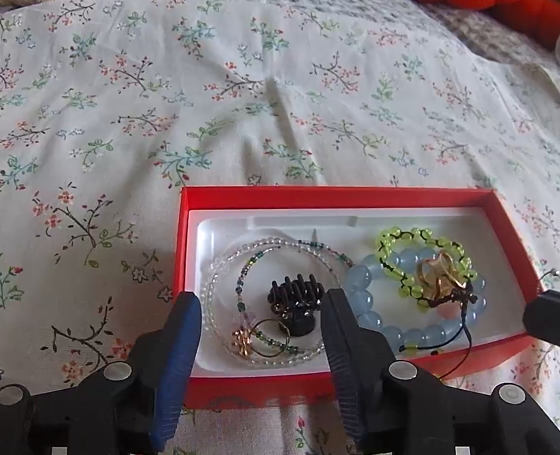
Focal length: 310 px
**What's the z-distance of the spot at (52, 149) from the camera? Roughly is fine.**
241 mm

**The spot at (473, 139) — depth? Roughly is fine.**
342 mm

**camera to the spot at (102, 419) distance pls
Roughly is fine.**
62 mm

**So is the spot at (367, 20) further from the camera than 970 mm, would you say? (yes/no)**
no

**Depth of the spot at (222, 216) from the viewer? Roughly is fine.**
181 mm

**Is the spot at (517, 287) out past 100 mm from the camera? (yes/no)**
yes

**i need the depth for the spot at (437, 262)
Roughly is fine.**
166 mm

